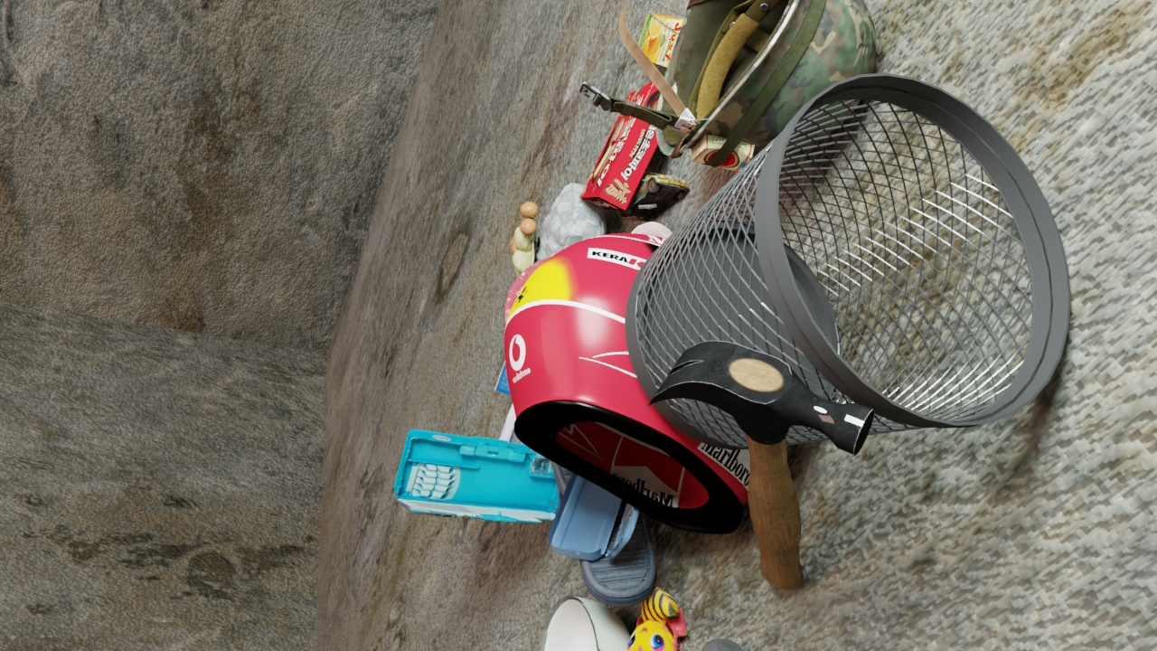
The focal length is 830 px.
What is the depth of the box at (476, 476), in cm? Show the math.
Opposite edges: (397, 469), (557, 486)
Actual size ≈ 21.0 cm
Size in the image = √((557 - 397)² + (486 - 469)²) = 161 px
Distance from the camera = focal length · actual size / size in the image = 830 · 21.0 / 161 = 108.3 cm
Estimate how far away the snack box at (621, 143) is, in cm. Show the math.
Opposite edges: (651, 83), (594, 204)
Actual size ≈ 16.8 cm
Size in the image = √((651 - 594)² + (204 - 83)²) = 134 px
Distance from the camera = focal length · actual size / size in the image = 830 · 16.8 / 134 = 104.1 cm
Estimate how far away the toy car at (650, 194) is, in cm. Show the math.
Opposite edges: (621, 214), (689, 187)
Actual size ≈ 8.9 cm
Size in the image = √((689 - 621)² + (214 - 187)²) = 73 px
Distance from the camera = focal length · actual size / size in the image = 830 · 8.9 / 73 = 101.2 cm
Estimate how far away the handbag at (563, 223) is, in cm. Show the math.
Opposite edges: (512, 262), (603, 218)
Actual size ≈ 14.3 cm
Size in the image = √((603 - 512)² + (262 - 218)²) = 101 px
Distance from the camera = focal length · actual size / size in the image = 830 · 14.3 / 101 = 117.5 cm
